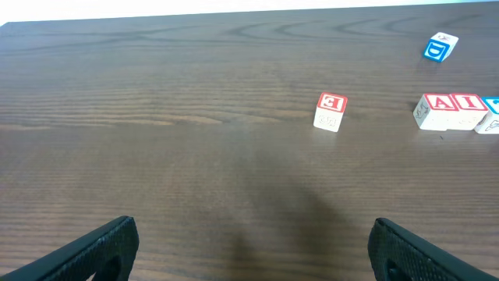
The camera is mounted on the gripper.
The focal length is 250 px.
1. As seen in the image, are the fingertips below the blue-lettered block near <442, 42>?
yes
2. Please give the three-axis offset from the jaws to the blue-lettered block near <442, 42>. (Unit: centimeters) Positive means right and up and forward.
+28.3, +4.0, +32.9
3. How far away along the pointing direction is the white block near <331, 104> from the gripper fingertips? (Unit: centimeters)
20.4
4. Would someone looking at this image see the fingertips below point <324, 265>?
no
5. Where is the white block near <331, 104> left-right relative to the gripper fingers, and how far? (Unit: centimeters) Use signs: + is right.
+9.0
